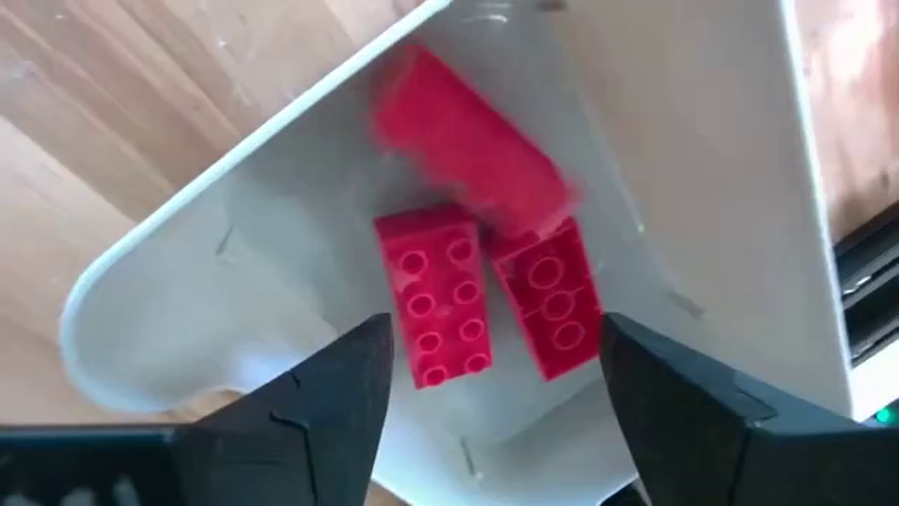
[INFO] the white tray near column 253, row 267 left-right offset (centimeters; positive means right): -8.3
[INFO] measured depth of the white tray near column 253, row 267 (centimeters): 16.1
